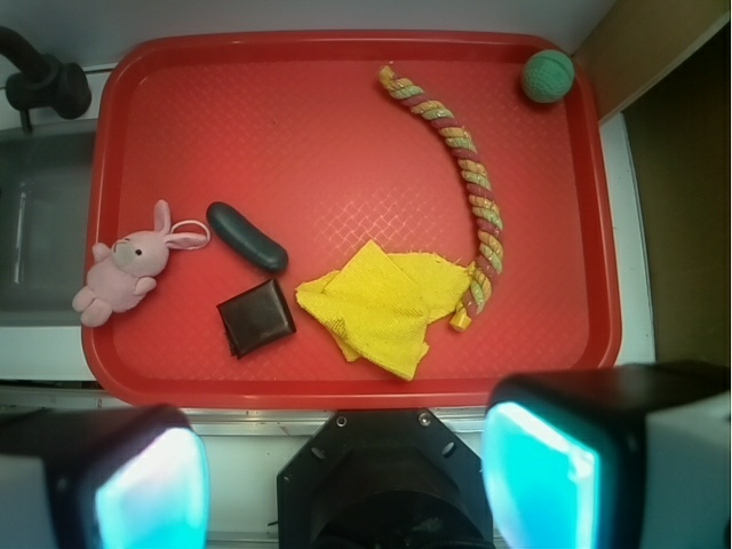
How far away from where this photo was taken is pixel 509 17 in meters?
0.28

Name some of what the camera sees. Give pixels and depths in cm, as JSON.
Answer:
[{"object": "red tray", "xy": [342, 389], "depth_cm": 27.4}]

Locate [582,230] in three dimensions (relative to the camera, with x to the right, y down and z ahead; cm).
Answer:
(18.9, -4.0, 29.6)

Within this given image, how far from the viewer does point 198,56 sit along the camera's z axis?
0.30m

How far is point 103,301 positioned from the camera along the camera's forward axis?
0.26m

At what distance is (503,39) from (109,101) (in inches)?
12.87

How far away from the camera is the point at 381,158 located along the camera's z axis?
0.981 ft

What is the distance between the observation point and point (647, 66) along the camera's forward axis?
0.775ft

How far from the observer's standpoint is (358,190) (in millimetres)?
296

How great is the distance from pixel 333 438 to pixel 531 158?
0.872ft

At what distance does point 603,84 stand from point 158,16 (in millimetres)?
359

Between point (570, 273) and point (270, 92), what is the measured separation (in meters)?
0.28

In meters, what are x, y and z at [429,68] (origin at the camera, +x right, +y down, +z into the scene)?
(0.068, -0.177, 0.307)

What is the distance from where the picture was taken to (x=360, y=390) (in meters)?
0.27

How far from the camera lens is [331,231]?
0.960ft
